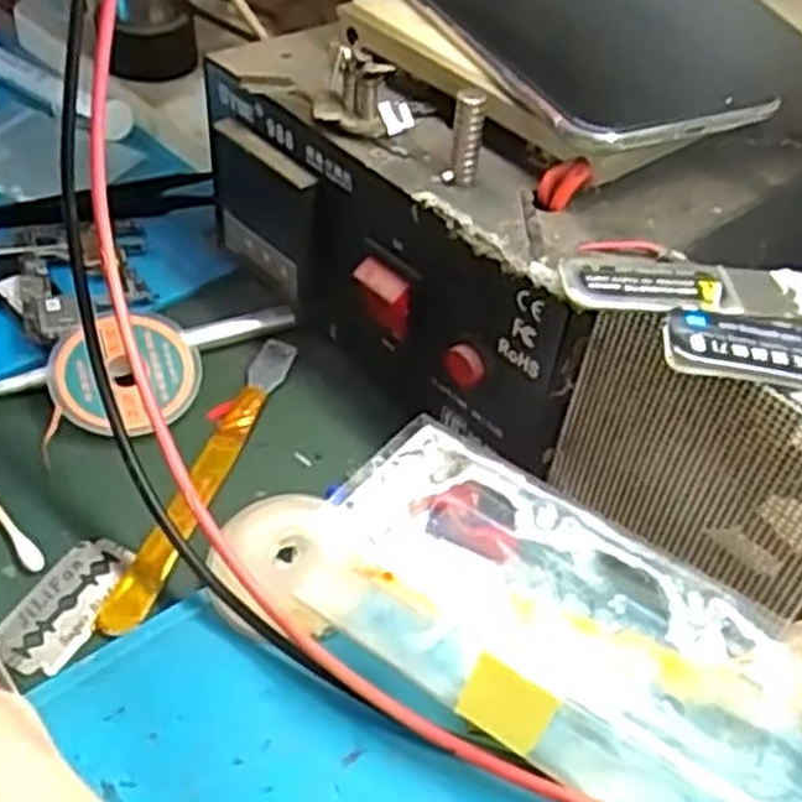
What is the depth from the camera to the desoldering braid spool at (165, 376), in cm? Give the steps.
Edges: (46, 381), (202, 381)
Physical span parallel to the image plane ~ 5.1 cm
Span in the image = 202 - 46 = 156 px
Focal length ~ 930 px
Depth = focal length * physical span / span in the image = 930 * 5.1 / 156 = 30.4 cm
